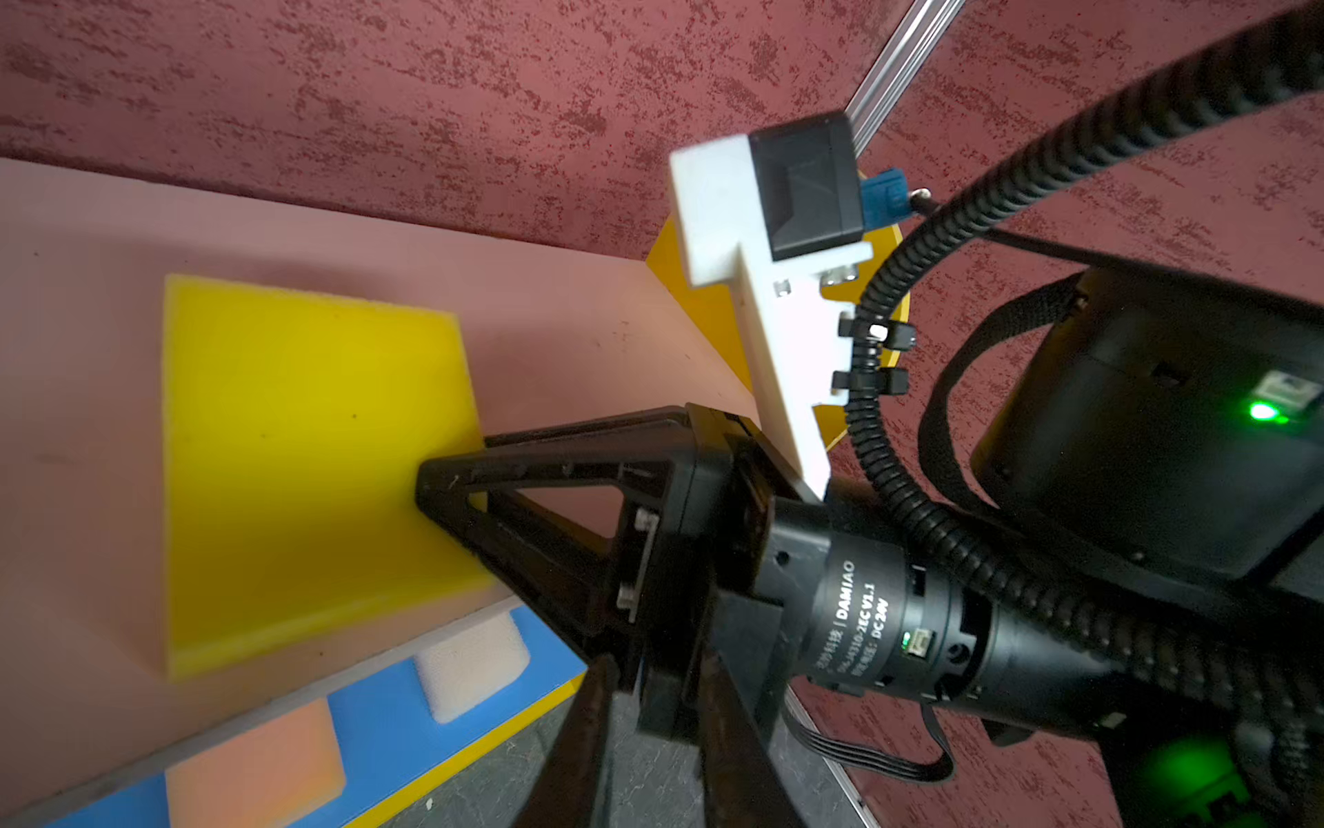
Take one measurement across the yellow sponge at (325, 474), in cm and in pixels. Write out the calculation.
Physical span ≈ 8.8 cm
Endpoints: (322, 294), (329, 630)
Apparent span = √((329 − 322)² + (630 − 294)²) = 336 px
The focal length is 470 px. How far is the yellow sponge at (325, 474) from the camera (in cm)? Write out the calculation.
Depth = focal length × physical span / apparent span = 470 × 8.8 / 336 = 12.3 cm
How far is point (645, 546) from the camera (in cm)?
11.8
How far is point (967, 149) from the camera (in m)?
0.513
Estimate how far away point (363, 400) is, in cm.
13.3
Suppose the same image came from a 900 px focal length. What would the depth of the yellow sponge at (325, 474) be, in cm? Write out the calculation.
Depth = focal length × physical span / apparent span = 900 × 8.8 / 336 = 23.6 cm
